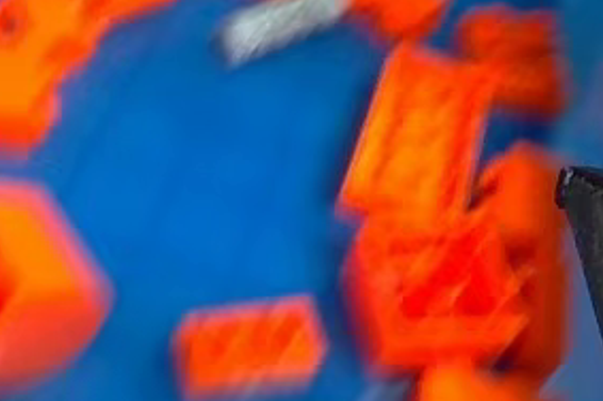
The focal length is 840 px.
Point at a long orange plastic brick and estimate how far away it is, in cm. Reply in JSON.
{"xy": [263, 348], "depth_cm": 19.0}
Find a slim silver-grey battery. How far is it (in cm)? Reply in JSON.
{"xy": [256, 30], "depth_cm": 25.1}
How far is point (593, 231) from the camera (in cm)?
9.5
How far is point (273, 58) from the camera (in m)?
0.26
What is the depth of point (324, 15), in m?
0.27
